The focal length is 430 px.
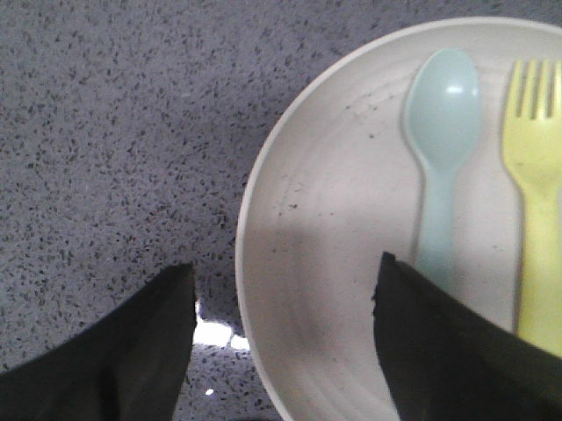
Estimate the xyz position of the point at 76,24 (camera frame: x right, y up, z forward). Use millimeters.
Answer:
(-102, 84, 217)

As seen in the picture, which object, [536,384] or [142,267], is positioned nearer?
[536,384]

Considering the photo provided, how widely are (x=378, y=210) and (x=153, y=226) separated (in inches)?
4.10

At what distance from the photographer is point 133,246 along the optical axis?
0.657 ft

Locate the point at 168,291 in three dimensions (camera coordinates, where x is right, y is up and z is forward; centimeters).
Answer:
(-2.6, -2.3, 9.8)

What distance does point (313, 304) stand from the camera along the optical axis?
0.627ft

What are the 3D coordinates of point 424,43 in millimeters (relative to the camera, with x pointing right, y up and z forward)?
(61, 63, 185)

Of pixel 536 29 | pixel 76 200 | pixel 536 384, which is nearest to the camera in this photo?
pixel 536 384

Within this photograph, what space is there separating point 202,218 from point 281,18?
10.4 cm

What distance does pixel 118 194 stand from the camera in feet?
0.669

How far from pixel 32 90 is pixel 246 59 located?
10.7cm

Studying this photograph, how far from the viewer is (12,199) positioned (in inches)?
8.15

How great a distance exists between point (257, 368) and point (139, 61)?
0.498 ft

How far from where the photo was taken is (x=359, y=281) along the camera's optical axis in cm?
19.1

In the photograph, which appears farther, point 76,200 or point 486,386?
point 76,200

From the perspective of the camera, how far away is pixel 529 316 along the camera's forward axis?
176mm

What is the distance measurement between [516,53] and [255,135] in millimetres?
121

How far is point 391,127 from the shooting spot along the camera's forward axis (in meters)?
0.199

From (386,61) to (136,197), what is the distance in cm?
12.9

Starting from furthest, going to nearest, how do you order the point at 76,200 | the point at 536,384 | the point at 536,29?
the point at 76,200, the point at 536,29, the point at 536,384

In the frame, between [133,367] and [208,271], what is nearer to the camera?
[133,367]

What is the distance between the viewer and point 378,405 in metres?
0.180

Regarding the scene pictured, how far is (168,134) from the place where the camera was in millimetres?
206
